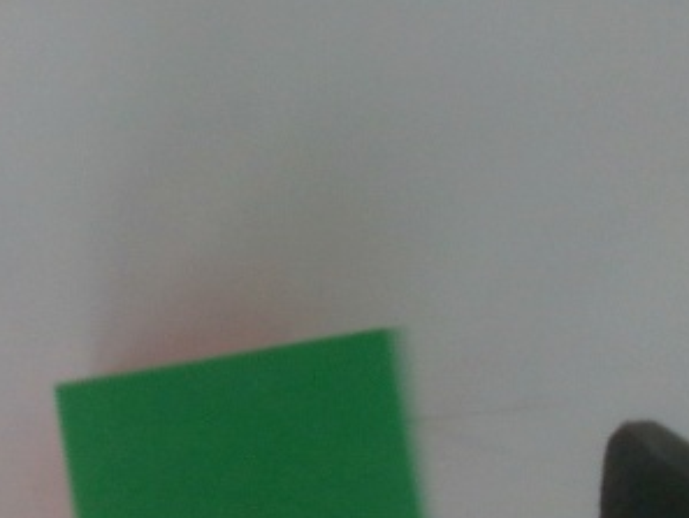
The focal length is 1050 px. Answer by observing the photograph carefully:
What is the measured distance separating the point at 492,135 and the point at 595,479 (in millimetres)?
85

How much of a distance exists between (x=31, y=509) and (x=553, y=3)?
17.2 centimetres

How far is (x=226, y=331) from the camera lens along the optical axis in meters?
0.241

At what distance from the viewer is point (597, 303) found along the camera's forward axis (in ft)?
0.841

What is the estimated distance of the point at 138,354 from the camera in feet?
0.778

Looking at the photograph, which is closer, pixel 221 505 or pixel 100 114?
pixel 221 505

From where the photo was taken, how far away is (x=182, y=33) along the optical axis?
0.246 meters

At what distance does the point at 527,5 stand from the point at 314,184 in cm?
6.9

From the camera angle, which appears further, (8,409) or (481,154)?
(481,154)

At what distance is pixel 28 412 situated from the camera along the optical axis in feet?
0.763

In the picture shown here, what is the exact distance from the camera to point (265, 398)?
0.138 meters

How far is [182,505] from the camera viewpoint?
0.449 feet

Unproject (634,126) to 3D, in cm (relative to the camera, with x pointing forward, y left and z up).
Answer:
(26.2, -7.0, 3.2)

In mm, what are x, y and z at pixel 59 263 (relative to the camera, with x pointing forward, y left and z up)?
(236, 65, -1)

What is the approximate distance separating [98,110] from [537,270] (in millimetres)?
110

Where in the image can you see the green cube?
(247, 507)

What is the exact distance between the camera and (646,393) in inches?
10.07
